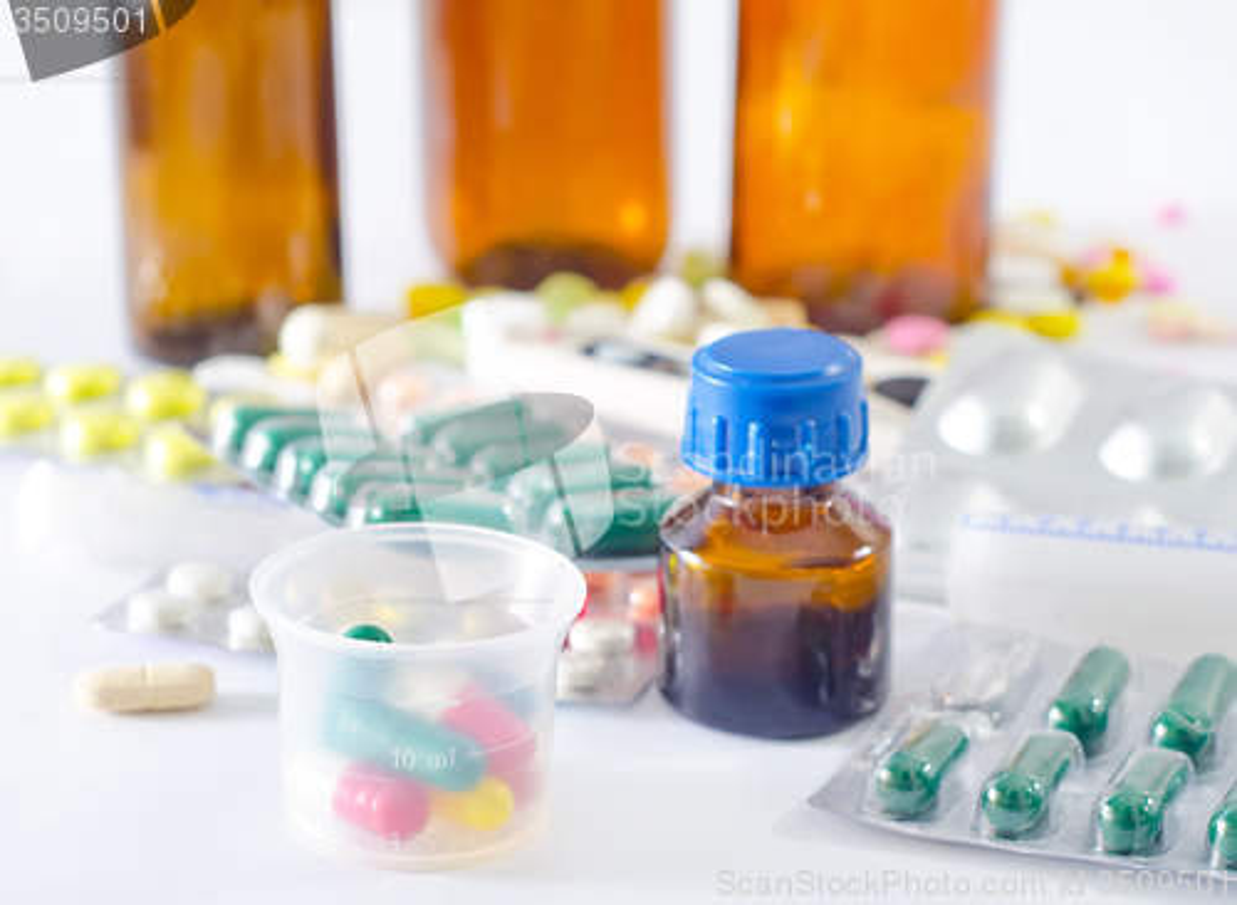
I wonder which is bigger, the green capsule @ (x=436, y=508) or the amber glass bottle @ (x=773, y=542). The amber glass bottle.
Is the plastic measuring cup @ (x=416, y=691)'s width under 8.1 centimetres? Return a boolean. True
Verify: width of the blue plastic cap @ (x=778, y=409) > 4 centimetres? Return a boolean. False
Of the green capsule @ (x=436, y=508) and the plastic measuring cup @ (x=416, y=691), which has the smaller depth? The plastic measuring cup.
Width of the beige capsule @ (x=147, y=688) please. Approximately 0.6 centimetres.
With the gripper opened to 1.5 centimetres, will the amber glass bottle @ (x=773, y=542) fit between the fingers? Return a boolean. False
